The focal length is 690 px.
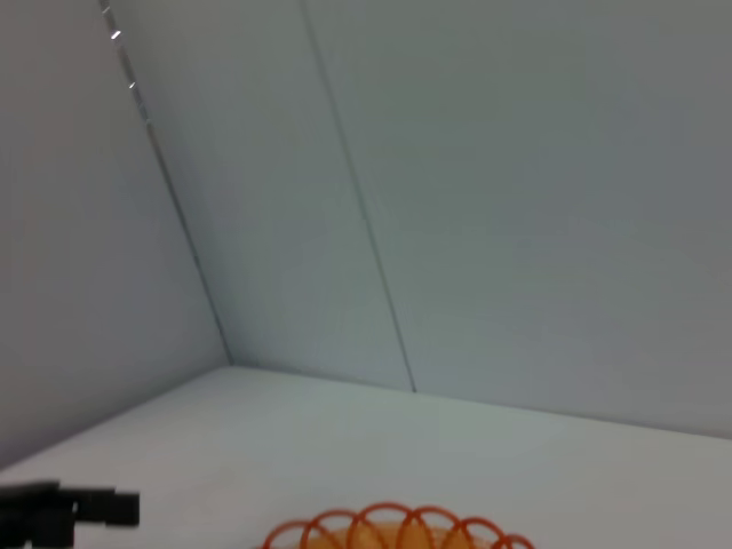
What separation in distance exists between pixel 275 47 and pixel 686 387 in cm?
51.1

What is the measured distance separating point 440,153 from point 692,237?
22.3cm

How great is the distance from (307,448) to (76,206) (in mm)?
508

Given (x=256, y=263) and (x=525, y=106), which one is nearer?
(x=525, y=106)

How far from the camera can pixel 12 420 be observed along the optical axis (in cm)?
89.4

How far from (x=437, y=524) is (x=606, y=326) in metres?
0.201

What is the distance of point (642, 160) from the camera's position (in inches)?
18.87

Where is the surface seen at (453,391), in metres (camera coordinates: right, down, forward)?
(0.082, 0.118, 0.708)

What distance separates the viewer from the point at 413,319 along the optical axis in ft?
2.350

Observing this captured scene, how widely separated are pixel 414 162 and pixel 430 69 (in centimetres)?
8.7

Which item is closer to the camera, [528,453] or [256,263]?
[528,453]

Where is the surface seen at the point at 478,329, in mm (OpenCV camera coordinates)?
(99, 51, 652)

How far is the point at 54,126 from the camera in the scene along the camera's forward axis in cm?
94.1

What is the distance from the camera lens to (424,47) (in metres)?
0.583

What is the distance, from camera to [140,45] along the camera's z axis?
94.7cm

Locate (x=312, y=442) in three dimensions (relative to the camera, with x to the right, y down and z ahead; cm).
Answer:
(-6.2, 16.8, 70.2)

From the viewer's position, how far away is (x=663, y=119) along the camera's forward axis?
1.505ft

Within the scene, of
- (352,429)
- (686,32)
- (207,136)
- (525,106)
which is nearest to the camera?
(686,32)

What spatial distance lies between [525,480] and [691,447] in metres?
0.121

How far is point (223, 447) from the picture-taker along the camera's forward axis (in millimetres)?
752

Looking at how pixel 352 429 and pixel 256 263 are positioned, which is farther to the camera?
pixel 256 263

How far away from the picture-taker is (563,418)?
0.605 m

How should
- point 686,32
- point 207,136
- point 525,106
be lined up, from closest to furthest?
1. point 686,32
2. point 525,106
3. point 207,136
